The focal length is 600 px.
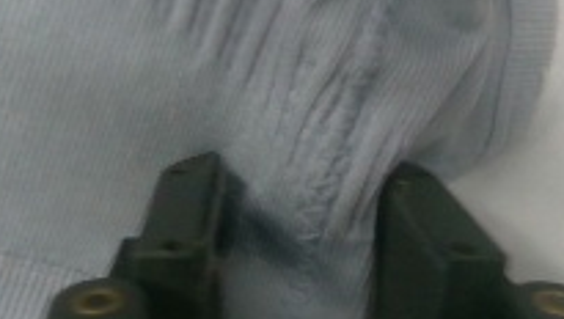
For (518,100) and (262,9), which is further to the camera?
(518,100)

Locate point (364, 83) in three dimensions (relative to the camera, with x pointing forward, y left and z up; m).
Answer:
(0.089, -0.012, 0.011)

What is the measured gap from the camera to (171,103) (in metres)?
0.09

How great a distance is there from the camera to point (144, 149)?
0.313ft

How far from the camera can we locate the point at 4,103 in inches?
4.18

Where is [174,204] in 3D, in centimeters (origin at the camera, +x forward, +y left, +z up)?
(8.2, 1.5, -0.6)

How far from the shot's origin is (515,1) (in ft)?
0.33

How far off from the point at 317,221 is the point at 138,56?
0.05 metres

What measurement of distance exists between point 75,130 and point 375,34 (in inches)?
2.29

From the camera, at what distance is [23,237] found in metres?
0.09

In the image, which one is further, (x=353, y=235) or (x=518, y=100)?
(x=518, y=100)

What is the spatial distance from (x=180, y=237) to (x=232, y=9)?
0.120 feet

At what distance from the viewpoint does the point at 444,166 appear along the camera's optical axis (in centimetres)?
10.8

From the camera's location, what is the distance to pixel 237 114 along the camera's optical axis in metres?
0.10

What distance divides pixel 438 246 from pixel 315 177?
0.072 feet

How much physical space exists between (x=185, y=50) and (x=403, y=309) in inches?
2.30

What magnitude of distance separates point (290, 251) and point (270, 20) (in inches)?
1.39

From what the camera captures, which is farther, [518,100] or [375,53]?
[518,100]

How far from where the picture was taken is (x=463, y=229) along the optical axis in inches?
3.15

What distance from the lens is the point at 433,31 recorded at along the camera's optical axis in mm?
91

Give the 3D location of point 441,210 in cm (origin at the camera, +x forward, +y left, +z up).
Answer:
(8.5, -2.2, -0.7)
